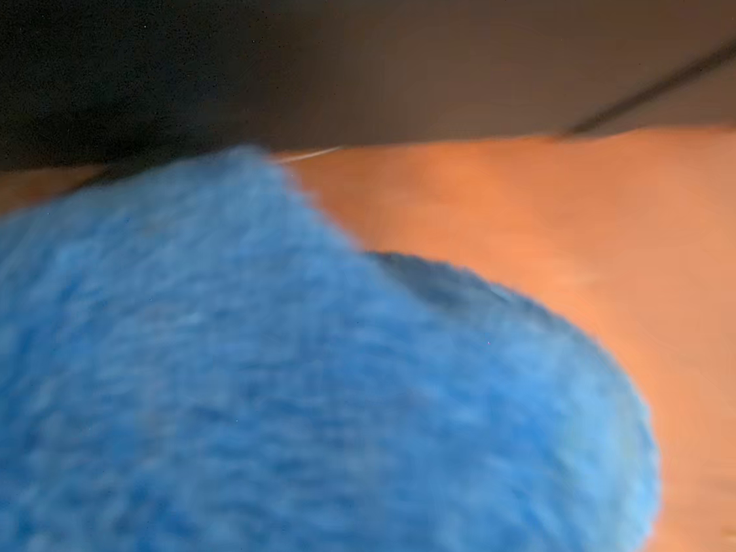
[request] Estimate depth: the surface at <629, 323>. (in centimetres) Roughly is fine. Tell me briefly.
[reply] 16 cm or so.
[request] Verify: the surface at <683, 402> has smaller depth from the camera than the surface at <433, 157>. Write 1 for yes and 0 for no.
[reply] 0
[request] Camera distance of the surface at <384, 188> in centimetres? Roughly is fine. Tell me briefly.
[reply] Its depth is about 14 cm.
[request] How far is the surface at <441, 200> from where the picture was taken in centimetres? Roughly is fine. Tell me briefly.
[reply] Depth: 15 cm.
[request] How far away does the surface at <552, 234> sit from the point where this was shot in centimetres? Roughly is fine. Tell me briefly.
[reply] The depth is 16 cm.
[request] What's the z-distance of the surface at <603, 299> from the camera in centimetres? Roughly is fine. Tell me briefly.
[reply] That's 16 cm.
